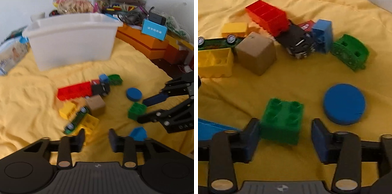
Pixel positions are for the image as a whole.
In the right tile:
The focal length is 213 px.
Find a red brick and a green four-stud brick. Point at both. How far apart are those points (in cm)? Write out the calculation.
Red brick: at (268, 16), depth: about 23.5 cm
Green four-stud brick: at (283, 120), depth: about 16.4 cm
Gap in the image plane: about 10.4 cm
Depth gap = 23.5 - 16.4 = 7.1 cm
Distance = sqrt(gap in the image plane^2 + depth gap^2) = sqrt(10.4^2 + 7.1^2) = 12.6 cm
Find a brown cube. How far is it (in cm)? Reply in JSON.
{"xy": [256, 53], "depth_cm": 20.6}
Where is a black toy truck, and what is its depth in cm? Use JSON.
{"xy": [298, 43], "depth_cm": 21.9}
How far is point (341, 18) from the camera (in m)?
0.259
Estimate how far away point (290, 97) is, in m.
0.203
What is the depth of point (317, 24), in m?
0.219
